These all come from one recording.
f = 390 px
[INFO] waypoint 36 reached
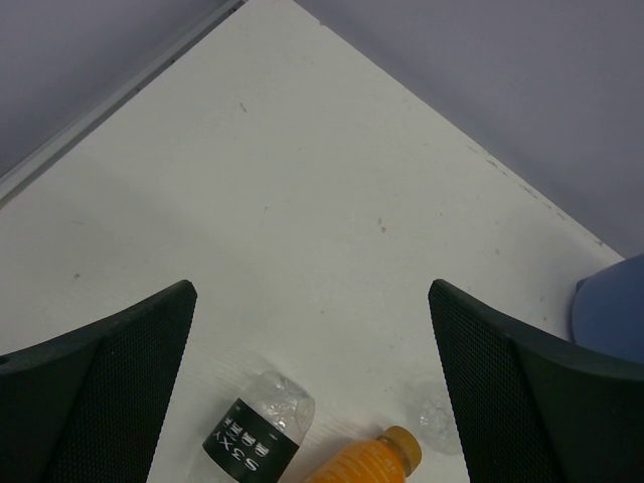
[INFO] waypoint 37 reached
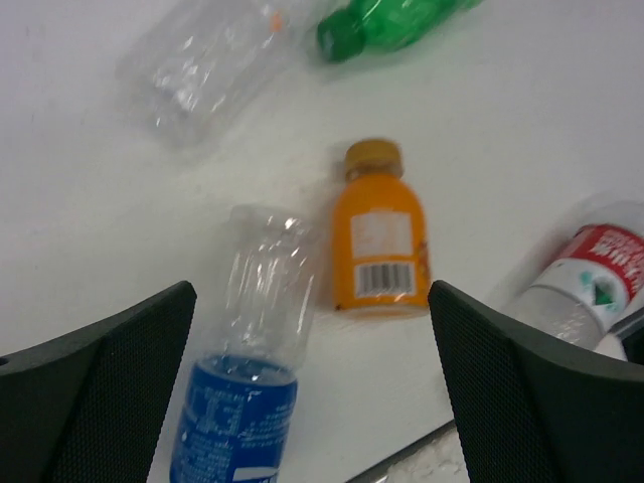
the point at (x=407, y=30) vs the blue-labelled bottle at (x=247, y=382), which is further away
the point at (x=407, y=30)

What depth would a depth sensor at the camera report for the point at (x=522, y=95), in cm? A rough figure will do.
35 cm

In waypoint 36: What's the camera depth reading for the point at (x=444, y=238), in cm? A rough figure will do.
50 cm

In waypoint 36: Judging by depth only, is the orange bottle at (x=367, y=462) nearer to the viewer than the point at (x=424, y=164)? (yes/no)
yes

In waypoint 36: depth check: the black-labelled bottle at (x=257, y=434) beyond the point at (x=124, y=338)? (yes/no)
yes

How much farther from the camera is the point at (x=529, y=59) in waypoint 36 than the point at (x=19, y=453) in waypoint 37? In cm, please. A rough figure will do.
45 cm

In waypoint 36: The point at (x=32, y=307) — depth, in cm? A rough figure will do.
30 cm

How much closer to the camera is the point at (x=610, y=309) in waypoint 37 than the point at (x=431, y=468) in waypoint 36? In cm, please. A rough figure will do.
9 cm

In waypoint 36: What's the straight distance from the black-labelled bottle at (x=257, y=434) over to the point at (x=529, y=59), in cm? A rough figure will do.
55 cm

